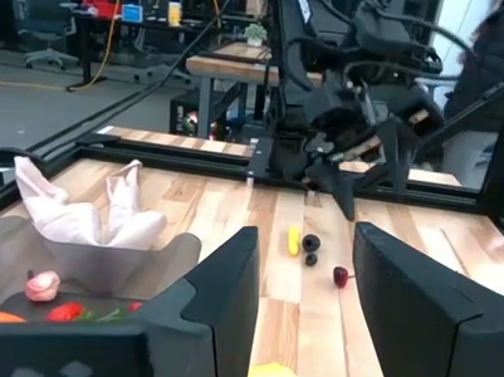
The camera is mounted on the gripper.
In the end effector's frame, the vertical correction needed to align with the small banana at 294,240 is 21.8 centimeters down.
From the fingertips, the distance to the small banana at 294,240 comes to 44.3 centimeters.
